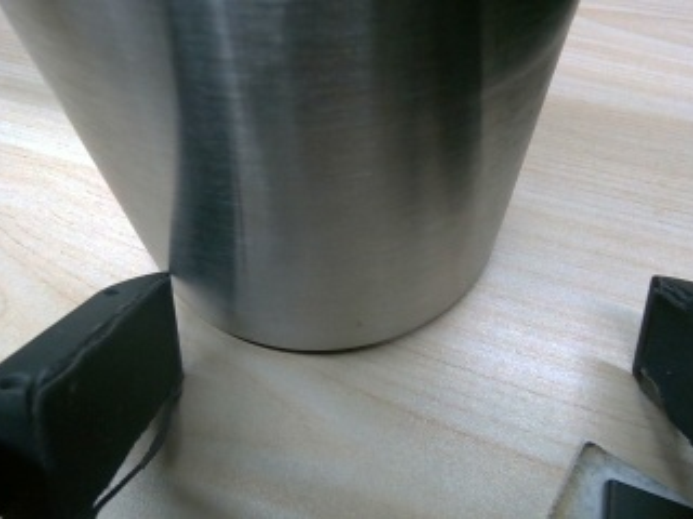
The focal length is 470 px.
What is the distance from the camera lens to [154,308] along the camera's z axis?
0.08 meters

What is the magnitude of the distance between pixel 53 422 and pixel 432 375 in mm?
67

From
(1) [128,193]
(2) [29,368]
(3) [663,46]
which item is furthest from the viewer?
(3) [663,46]

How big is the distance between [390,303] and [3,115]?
147mm

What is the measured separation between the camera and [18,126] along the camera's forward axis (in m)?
0.15

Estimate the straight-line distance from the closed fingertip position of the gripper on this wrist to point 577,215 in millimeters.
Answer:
52

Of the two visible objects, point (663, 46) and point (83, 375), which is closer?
point (83, 375)

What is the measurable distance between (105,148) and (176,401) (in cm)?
5.2

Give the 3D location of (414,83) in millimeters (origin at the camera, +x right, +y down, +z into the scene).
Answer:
(8, -20, 54)

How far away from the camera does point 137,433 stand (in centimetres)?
7.3

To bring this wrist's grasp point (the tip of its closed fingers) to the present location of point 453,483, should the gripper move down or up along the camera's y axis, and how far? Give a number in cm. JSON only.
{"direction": "down", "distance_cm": 3.4}

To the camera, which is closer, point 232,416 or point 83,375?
point 83,375

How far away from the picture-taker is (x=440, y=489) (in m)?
0.08

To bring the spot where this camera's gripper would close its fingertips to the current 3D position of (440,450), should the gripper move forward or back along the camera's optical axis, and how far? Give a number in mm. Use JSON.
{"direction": "back", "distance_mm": 24}

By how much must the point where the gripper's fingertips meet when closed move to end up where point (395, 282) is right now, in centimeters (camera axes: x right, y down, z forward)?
(-0.4, -0.2, -2.9)

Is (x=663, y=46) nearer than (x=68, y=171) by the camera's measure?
No

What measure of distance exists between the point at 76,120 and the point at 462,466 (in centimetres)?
8.6

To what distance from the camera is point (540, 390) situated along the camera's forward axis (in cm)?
9.4

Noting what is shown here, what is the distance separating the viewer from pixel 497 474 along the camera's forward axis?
0.279 ft

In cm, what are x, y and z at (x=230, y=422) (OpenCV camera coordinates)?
(-2.3, 3.2, 9.3)

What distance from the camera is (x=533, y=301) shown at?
0.11 metres

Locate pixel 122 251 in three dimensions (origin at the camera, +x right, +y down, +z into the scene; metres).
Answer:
(-0.056, -0.002, 0.119)

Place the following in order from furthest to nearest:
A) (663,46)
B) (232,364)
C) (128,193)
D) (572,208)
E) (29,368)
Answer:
(663,46)
(572,208)
(232,364)
(128,193)
(29,368)

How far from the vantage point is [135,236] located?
4.82 inches

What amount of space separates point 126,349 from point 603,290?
100 mm

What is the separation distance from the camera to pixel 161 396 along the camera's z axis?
0.281 ft

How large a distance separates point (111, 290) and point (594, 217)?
0.11 meters
